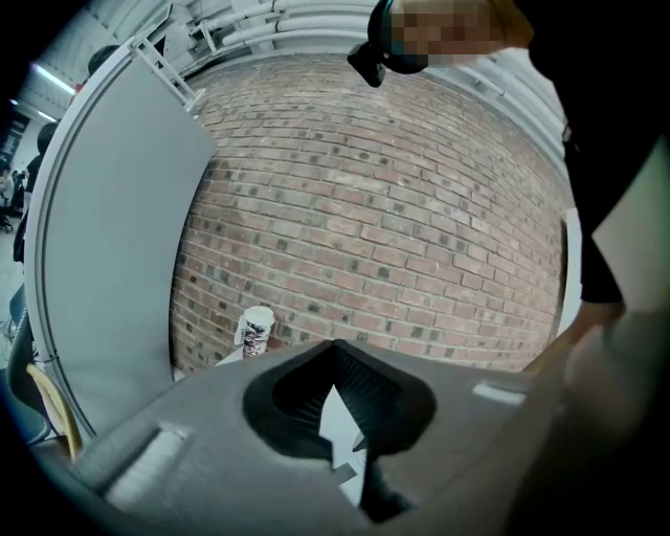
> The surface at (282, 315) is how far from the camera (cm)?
52.2 cm, roughly.
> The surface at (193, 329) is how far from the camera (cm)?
53.6 cm, roughly.
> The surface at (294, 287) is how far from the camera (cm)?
52.4 cm, roughly.
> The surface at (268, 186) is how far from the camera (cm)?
54.0 cm, roughly.
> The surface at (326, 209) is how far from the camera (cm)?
52.7 cm, roughly.
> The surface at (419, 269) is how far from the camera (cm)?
50.7 cm, roughly.
